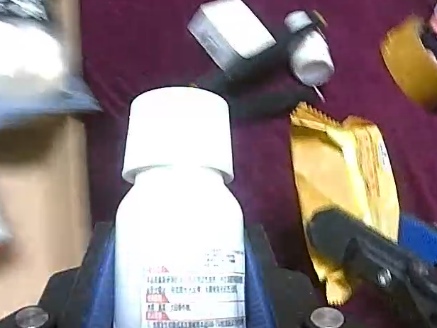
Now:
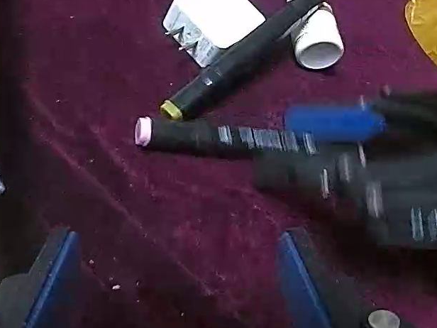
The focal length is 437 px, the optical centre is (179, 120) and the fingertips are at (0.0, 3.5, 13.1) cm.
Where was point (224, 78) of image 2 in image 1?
[239, 75]
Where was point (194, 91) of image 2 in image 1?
[215, 81]
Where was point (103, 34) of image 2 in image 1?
[141, 28]
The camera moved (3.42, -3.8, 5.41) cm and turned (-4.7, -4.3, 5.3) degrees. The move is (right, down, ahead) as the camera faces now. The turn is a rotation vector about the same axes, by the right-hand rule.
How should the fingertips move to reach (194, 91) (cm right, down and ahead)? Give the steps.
Same point in image 1: (215, 81)
Lens distortion: small
Without the rotation = (215, 81) rotated by (4.7, 4.3, -5.3) degrees = (243, 39)
Parallax in y = 39 − 91 = -52 px
Pixels from centre = 39 − 120 = -81 px
Depth = (focal length × move down − pixels from centre × move ahead) ÷ parallax = (437 × (-3.8) − (-81) × 5.41) ÷ (-52) = (-1660.6 − (-438.21)) ÷ (-52) = -1222.39 ÷ (-52) = 23.5 cm
Right of the camera = (x − centre x) × depth ÷ focal length = (194 − 179) × 23.5 ÷ 437 = 0.8 cm
Down from the camera = (y − centre y) × depth ÷ focal length = (91 − 120) × 23.5 ÷ 437 = -1.6 cm
Offset = (right, down, depth) − fingertips = (0.8, -1.6, 23.5) − (0.0, 3.5, 13.1) = (0.8, -5.1, 10.4) cm
Between the fingers? no
